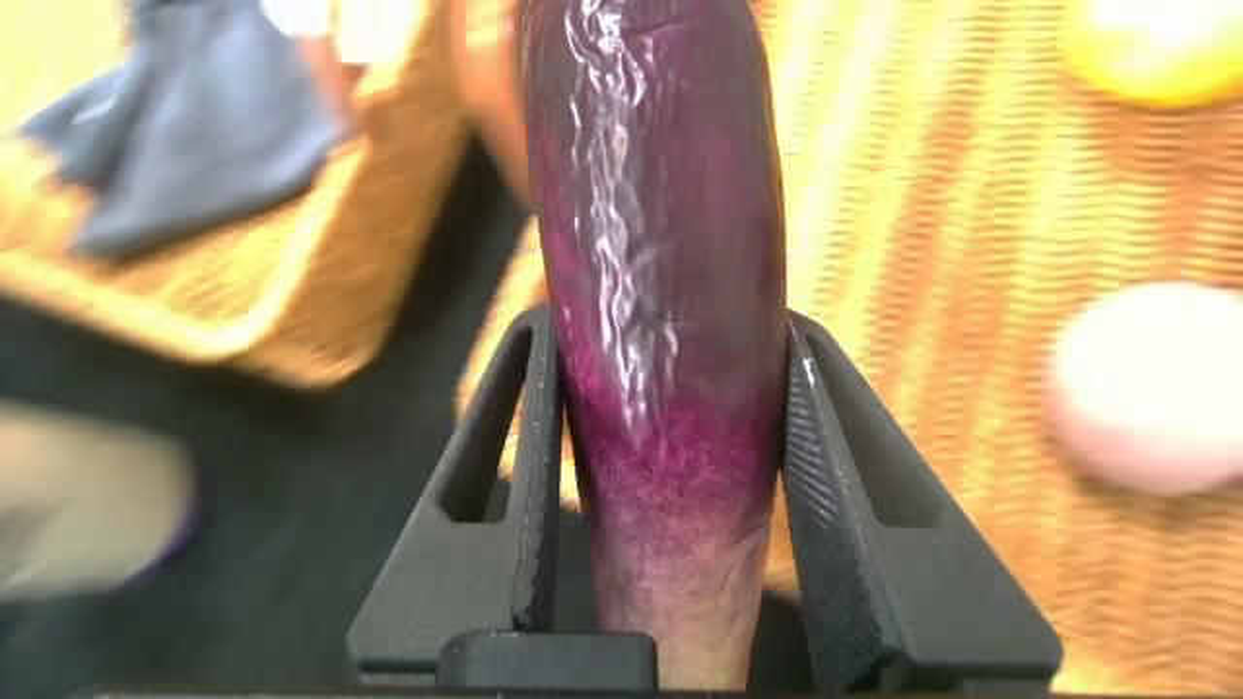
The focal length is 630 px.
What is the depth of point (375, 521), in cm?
27.0
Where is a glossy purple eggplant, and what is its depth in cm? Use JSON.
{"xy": [661, 290], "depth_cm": 9.7}
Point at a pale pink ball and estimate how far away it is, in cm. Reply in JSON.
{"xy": [1156, 379], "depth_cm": 18.9}
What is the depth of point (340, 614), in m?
0.264
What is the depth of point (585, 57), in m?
0.094
